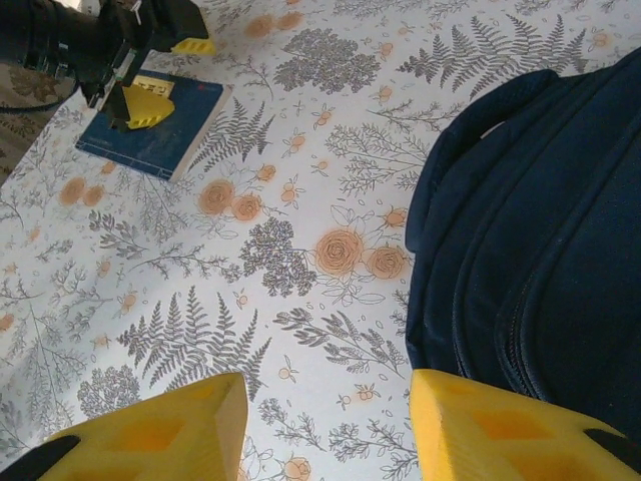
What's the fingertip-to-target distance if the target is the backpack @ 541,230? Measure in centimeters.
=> It's 13.0 cm.
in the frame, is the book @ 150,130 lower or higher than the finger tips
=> The book @ 150,130 is higher in the frame.
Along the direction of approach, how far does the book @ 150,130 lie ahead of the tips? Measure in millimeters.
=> About 400 mm, forward only.
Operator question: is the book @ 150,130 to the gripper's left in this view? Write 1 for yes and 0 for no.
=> 1
